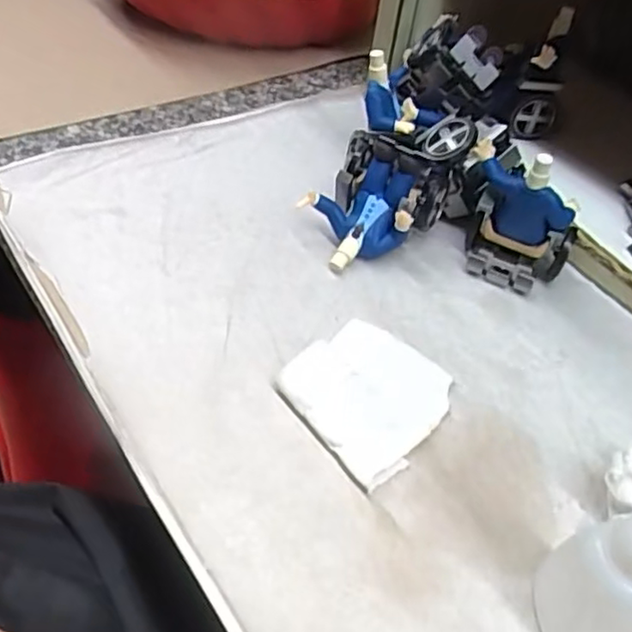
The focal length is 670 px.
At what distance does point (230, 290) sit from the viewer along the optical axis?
296 mm

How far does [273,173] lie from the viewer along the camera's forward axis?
358 millimetres

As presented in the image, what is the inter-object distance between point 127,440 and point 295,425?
0.204 ft

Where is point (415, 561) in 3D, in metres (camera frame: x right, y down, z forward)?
(0.033, 0.082, 0.223)

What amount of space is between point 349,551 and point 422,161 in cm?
18.2

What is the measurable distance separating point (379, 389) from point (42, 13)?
39.0 cm

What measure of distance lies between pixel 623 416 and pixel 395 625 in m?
0.134

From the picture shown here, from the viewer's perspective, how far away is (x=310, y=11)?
0.416m

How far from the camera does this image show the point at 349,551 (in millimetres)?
222

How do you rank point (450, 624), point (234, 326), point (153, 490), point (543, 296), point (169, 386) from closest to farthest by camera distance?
point (450, 624) → point (153, 490) → point (169, 386) → point (234, 326) → point (543, 296)

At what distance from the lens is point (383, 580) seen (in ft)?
0.712

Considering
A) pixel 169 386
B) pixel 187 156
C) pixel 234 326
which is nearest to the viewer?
pixel 169 386

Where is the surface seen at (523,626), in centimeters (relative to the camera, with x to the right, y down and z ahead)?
(6.6, 9.9, 21.3)

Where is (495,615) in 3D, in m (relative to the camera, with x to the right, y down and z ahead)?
(0.058, 0.096, 0.214)

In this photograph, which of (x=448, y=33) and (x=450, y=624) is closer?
(x=450, y=624)

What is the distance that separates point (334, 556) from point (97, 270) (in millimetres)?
164

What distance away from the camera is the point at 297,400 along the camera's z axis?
255 mm

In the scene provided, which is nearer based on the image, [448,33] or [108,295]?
[108,295]

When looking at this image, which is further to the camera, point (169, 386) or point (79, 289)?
point (79, 289)

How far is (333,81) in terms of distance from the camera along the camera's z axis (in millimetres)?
435

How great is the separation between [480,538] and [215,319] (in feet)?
0.448

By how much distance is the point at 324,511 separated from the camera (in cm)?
23.2

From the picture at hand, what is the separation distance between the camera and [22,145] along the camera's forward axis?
35.0cm
